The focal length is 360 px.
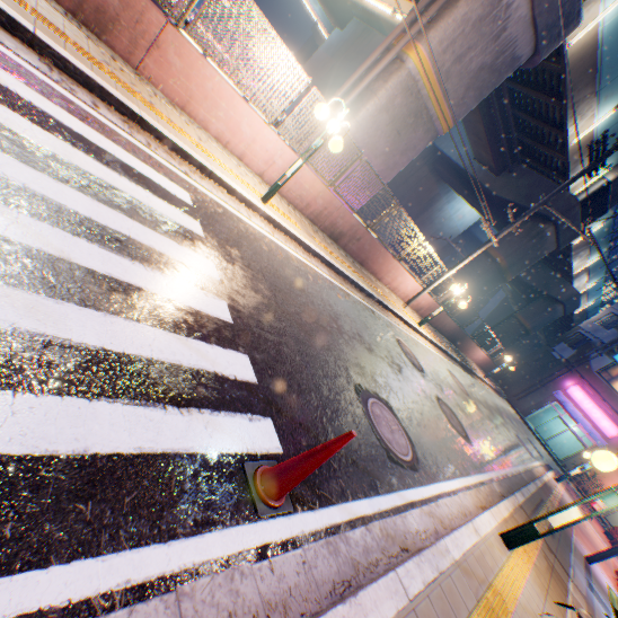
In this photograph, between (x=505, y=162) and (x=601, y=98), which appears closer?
(x=601, y=98)

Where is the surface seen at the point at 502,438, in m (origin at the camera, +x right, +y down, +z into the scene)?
(7.82, 5.29, 14.86)

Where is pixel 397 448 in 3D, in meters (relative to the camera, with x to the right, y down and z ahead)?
(1.28, 2.04, 5.24)

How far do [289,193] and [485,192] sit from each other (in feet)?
57.1

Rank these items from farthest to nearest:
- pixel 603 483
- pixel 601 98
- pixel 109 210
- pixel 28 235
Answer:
pixel 603 483
pixel 601 98
pixel 109 210
pixel 28 235

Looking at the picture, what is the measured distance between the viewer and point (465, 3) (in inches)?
388

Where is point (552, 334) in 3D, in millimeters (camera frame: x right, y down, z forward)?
(33831, 3701, 52228)

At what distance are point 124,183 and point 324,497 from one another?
12.8ft

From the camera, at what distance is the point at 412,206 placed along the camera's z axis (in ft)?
95.6

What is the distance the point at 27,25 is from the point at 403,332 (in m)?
11.5

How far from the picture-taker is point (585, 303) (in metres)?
35.5

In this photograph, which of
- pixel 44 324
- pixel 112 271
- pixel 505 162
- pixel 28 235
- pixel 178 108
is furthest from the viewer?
pixel 505 162

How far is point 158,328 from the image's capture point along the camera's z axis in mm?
2880

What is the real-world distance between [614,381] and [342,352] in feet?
117

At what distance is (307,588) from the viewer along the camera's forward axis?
2.31 metres

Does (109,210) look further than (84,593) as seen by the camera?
Yes

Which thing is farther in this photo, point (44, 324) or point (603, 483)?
point (603, 483)

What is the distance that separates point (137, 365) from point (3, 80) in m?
3.34

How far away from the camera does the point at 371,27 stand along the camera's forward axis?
92.3 feet

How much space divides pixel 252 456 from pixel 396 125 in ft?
38.0

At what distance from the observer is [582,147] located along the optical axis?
56.8 ft

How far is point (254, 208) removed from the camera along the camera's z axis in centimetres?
730

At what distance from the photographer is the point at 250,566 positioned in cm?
210
